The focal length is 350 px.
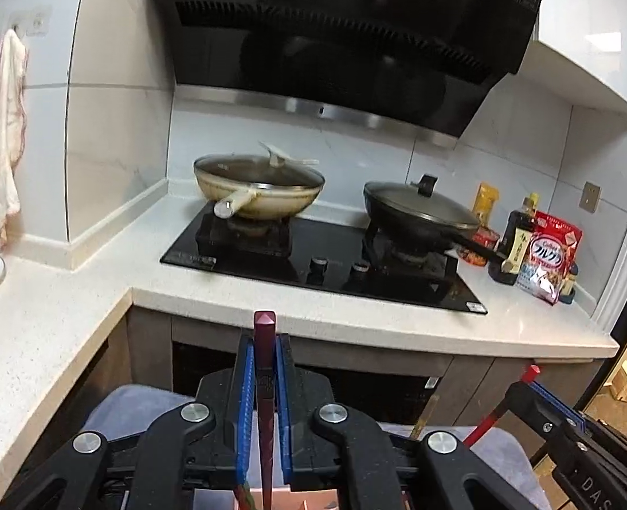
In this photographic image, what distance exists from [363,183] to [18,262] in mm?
1009

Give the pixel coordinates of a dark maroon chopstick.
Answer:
(265, 425)

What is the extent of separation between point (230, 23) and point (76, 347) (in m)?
0.82

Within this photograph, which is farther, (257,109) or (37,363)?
(257,109)

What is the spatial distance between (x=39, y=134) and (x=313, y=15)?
65.1 cm

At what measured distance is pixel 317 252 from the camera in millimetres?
892

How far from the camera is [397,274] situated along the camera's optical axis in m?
0.87

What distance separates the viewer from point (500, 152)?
1.11 metres

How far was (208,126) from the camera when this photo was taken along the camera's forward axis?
1039mm

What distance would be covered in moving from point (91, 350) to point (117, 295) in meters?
0.13

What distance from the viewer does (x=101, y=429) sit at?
14.28 inches

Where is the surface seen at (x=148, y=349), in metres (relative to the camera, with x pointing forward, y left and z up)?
(0.668, 0.344, -0.203)

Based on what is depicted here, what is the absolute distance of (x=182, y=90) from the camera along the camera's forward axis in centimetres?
94.2

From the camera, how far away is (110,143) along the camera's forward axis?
0.66m

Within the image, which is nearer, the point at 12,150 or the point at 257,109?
the point at 12,150

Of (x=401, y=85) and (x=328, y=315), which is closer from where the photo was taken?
(x=328, y=315)

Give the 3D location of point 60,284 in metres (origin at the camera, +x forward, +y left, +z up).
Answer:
(0.526, 0.461, -0.057)

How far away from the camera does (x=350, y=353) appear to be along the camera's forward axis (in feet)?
2.23
